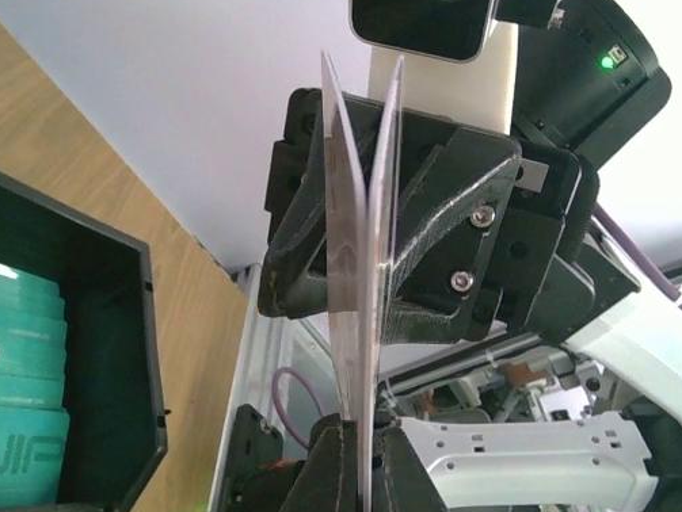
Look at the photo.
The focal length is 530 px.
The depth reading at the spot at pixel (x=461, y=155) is 14.6 cm.
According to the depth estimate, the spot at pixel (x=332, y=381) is 74.2 cm from the camera.
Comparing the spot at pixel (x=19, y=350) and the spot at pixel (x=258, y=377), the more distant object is the spot at pixel (x=258, y=377).
